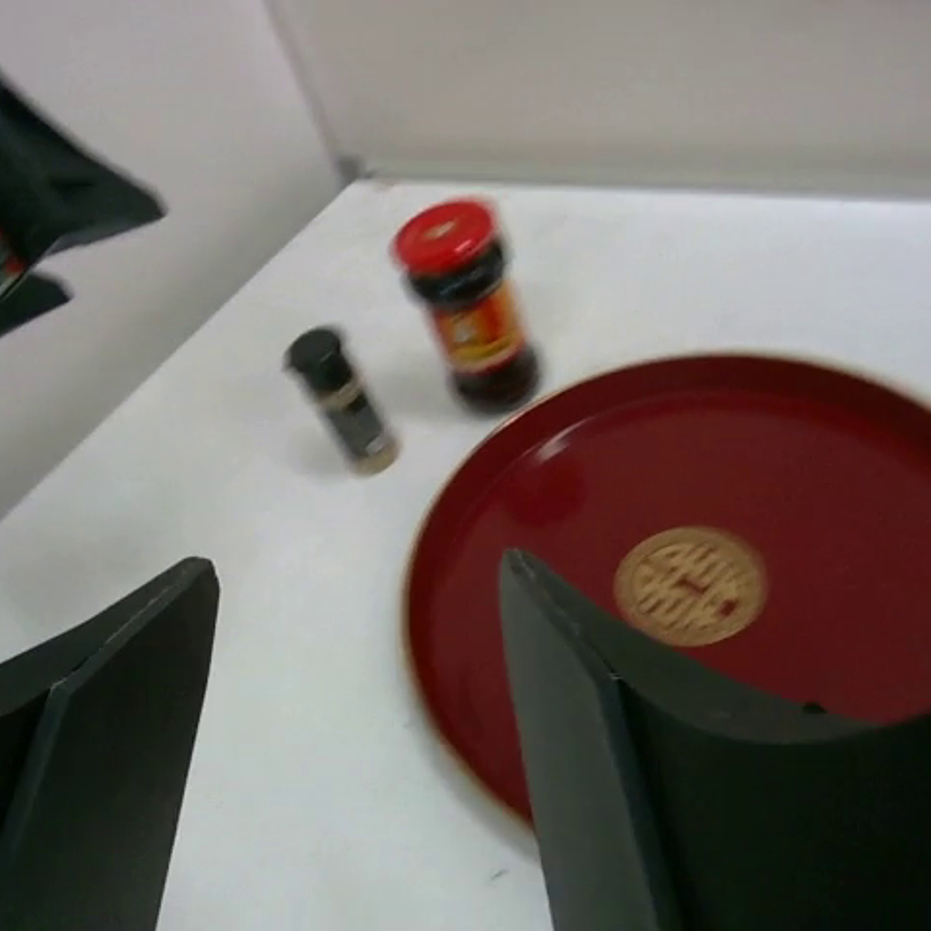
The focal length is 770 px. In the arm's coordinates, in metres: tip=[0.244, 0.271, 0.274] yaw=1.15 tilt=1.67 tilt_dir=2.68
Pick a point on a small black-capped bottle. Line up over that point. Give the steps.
Small black-capped bottle: at (315, 357)
Where the gripper would land: (600, 929)
Gap right in the picture ~ -0.092 m
Gap up in the picture ~ 0.295 m
Picture right, in the arm's axes = (cos(yaw), sin(yaw)) = (cos(1.15), sin(1.15)) = (0.408, 0.913)
Picture up, in the arm's axes = (-sin(yaw), cos(yaw)) = (-0.913, 0.408)
Move = gap right * picture right + gap up * picture up = -0.092 * (0.408, 0.913) + 0.295 * (-0.913, 0.408) = (-0.307, 0.036) m
Goal = tip + move = (0.244, 0.271) + (-0.307, 0.036) = (-0.063, 0.307) m
Distance to move = sqrt((-0.307)**2 + 0.036**2) = 0.309 m
Lined up already (within 0.02 m)? 0.309 >= 0.02, so no
